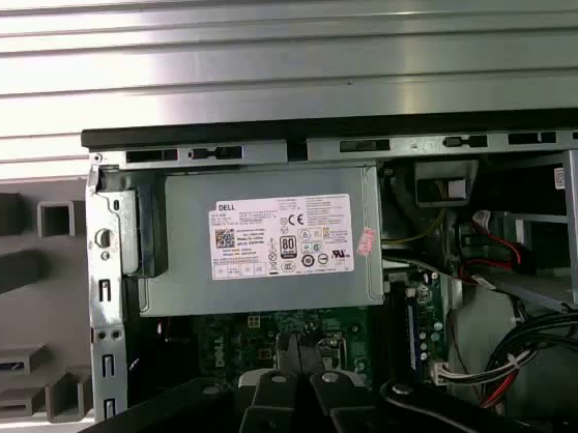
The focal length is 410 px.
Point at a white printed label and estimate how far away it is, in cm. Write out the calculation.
Location: (289, 235)
Opposite edges: (211, 241), (351, 232)
Size in pixels = sqrt((351 - 211)^2 + (241 - 232)^2) = 140 px
Actual size: about 7.7 cm
Depth = focal length * actual size / size in pixels = 410 * 7.7 / 140 = 22.6 cm
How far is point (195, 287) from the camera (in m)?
0.22
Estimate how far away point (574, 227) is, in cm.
22.1
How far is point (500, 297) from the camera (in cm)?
38.0
